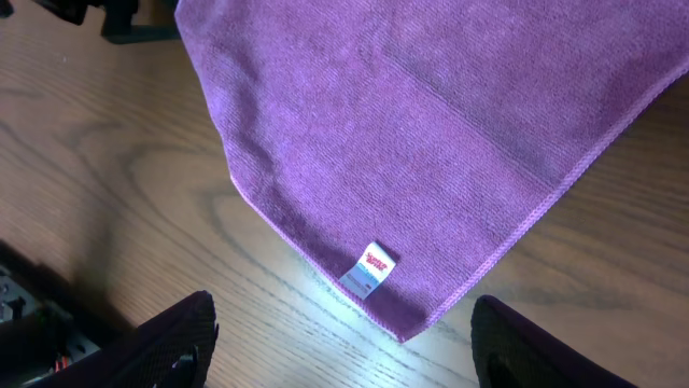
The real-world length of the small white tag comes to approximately 3.3 cm.
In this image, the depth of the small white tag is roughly 23.3 cm.
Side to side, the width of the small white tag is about 2.0 cm.
